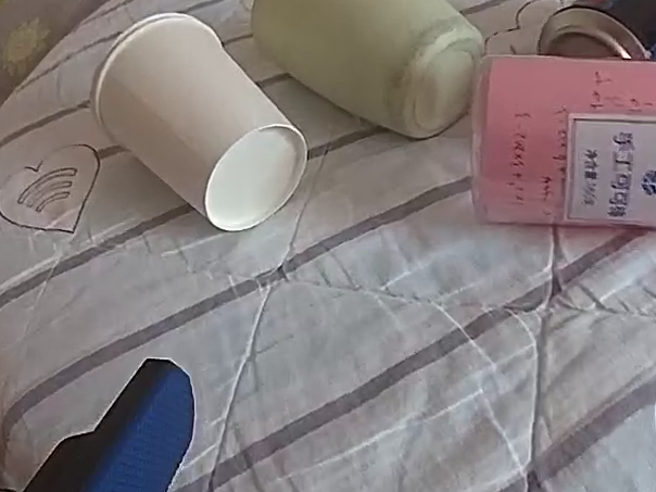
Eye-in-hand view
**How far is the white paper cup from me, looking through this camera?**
10.7 inches

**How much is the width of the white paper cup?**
2.3 inches

